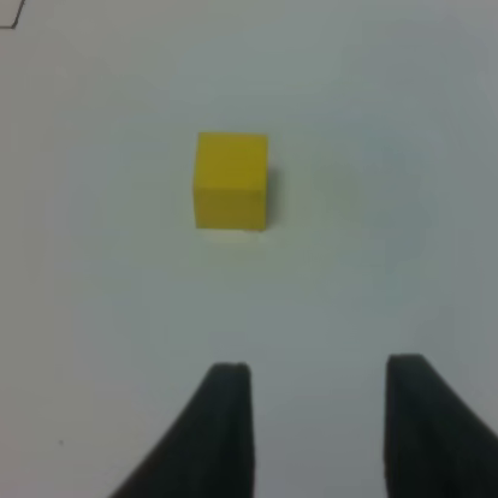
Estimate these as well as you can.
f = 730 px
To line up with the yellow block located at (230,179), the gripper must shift left.
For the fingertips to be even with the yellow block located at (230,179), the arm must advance 27 centimetres.
